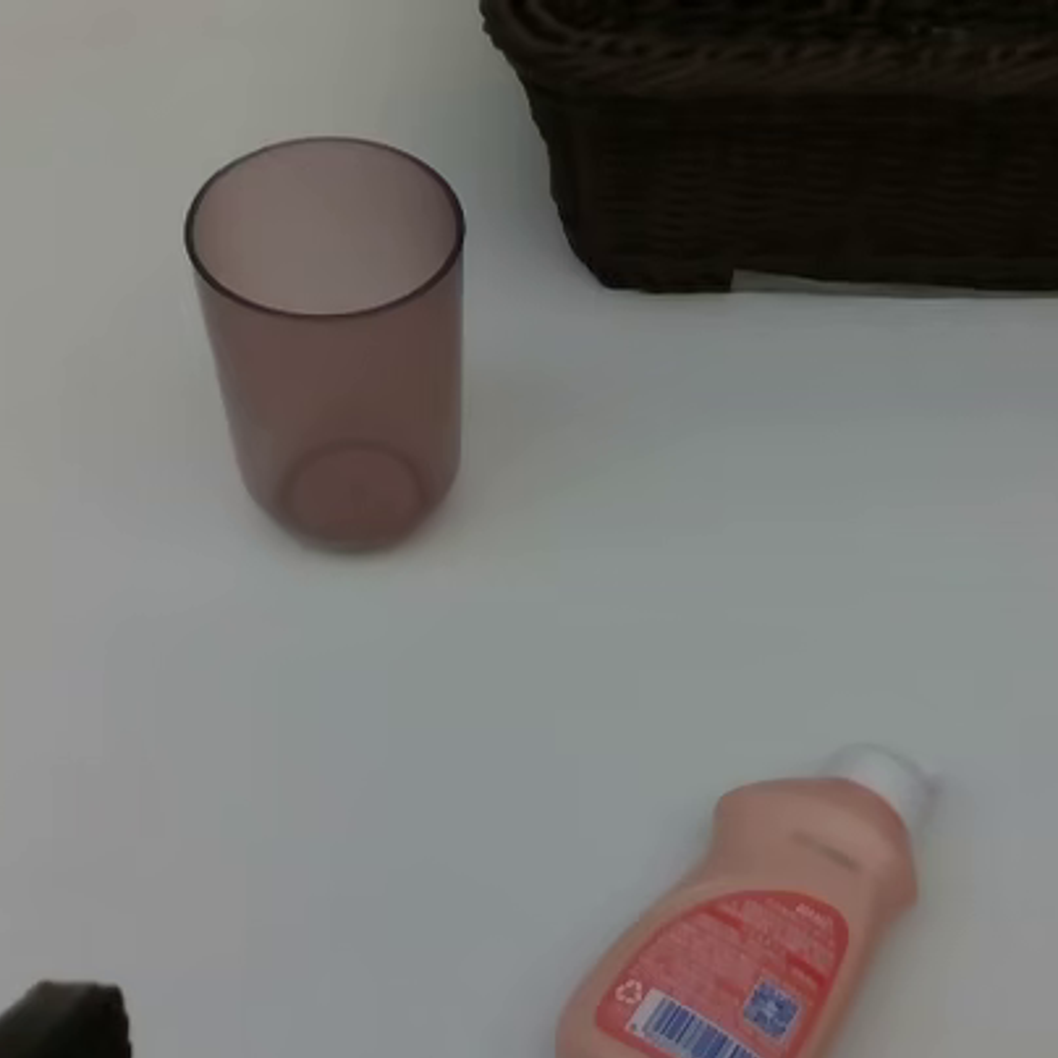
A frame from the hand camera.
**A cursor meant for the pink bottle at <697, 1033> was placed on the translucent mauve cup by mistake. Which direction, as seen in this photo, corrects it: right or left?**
right

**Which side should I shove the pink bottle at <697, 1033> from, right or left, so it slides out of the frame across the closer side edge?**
left

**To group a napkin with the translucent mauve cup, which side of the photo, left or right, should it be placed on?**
left

